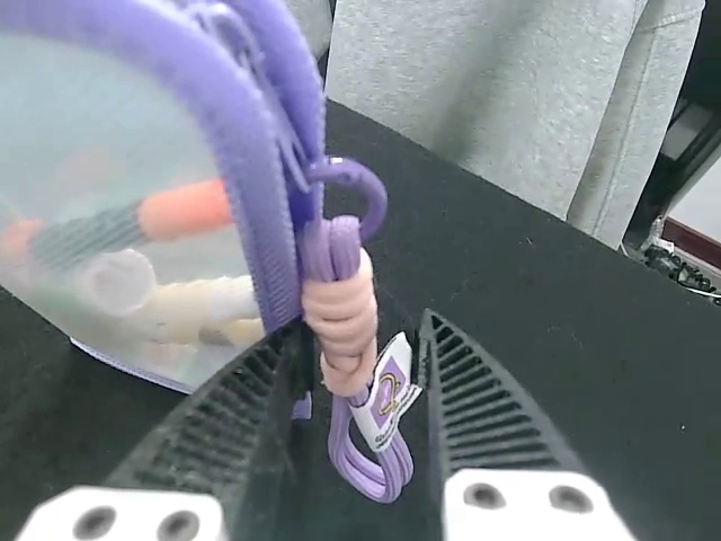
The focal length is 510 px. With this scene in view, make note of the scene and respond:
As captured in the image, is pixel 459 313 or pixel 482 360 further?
pixel 459 313

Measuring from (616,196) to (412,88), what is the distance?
0.248 meters

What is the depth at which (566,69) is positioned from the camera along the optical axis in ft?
1.550

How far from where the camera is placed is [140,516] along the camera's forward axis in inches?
2.88

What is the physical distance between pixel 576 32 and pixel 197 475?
0.494 meters

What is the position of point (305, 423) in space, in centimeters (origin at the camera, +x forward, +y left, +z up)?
(24.5, 2.3, -7.6)

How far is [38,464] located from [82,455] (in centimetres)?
1.7

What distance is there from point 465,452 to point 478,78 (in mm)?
478

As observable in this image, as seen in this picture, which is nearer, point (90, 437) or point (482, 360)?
point (482, 360)

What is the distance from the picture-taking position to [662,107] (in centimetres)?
49.2

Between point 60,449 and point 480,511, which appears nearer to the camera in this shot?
point 480,511

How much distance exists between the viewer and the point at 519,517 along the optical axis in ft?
0.241

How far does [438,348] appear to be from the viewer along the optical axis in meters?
0.118

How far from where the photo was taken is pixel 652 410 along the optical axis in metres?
0.284

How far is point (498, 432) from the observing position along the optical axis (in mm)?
92

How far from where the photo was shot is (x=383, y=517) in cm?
22.3

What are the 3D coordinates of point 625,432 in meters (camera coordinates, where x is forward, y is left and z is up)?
(0.272, -0.144, -0.090)
